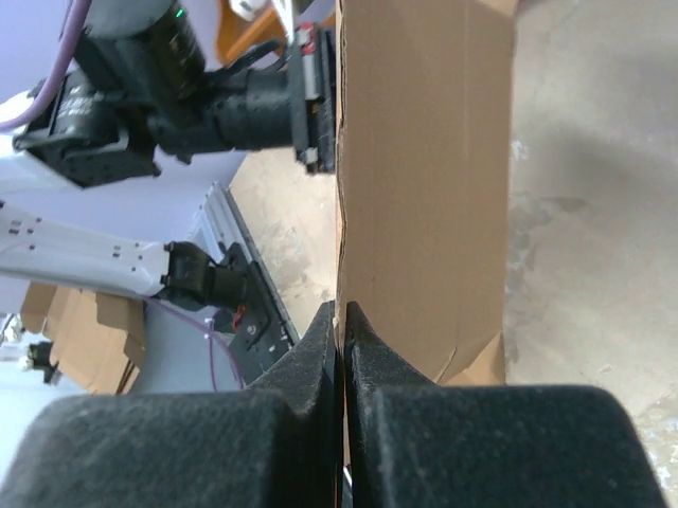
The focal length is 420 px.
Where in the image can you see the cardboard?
[424, 191]

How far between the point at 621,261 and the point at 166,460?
0.356 metres

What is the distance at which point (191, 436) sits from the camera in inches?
1.27

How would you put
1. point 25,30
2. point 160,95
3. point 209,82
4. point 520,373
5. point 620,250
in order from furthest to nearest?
point 25,30 > point 520,373 > point 620,250 > point 209,82 > point 160,95

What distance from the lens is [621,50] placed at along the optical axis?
0.346 meters

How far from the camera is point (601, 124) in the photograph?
1.126 feet

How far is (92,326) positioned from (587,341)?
3.027ft

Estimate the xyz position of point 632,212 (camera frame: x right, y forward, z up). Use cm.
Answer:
(21.7, 31.2, 3.6)

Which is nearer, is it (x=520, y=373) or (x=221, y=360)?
(x=520, y=373)

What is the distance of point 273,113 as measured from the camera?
0.295 metres

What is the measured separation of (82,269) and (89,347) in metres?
0.503

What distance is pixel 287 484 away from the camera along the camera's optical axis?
4.4 centimetres

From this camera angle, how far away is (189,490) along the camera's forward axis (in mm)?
30

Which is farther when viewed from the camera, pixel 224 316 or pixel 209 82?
pixel 224 316

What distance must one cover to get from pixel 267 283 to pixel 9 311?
854 mm

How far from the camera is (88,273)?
0.507 meters

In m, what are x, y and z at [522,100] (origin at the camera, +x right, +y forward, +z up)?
(0.172, 0.402, 0.155)

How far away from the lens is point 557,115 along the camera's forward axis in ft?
1.224
